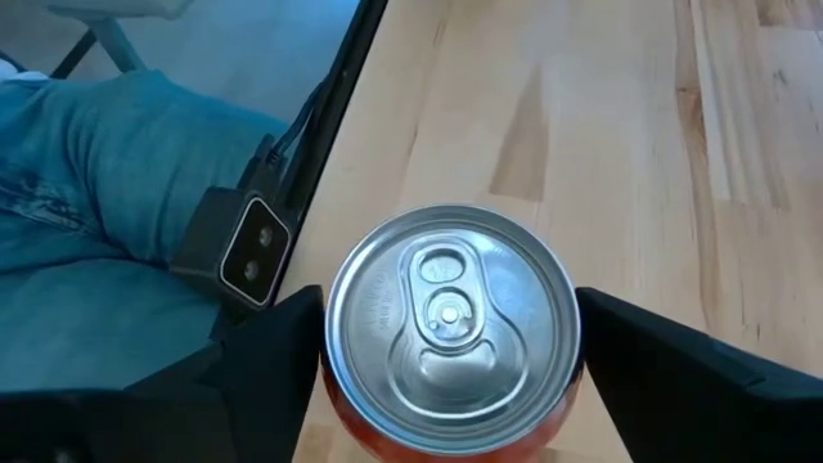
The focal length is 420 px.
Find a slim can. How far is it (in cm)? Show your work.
Position in the image: (453, 362)
Opposite edges: (325, 335), (578, 332)
Size in the image = sqrt((578 - 325)**2 + (335 - 332)**2) = 253 px
Physical size ~ 5.5 cm
Depth = focal length * physical size / size in the image = 420 * 5.5 / 253 = 9.1 cm
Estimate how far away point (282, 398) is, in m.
0.077
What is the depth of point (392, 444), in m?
0.082
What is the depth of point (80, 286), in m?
0.391
